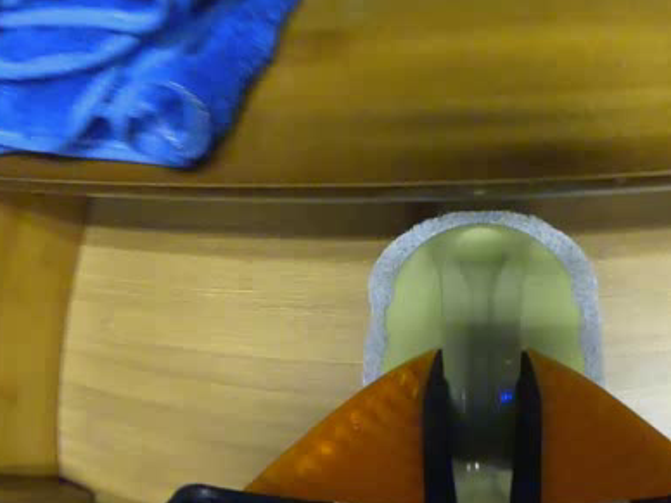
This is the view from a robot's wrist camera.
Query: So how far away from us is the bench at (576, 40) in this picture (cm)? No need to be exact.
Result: 16 centimetres from the camera.
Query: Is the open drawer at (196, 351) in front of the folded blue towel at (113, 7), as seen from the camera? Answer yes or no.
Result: no
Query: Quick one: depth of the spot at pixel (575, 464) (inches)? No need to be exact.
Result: 3 inches, roughly.
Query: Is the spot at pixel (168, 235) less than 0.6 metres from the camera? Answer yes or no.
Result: yes
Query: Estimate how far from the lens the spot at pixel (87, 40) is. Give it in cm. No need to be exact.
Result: It's roughly 16 centimetres from the lens.
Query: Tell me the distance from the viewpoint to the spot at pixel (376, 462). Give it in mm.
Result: Roughly 98 millimetres from the viewpoint.
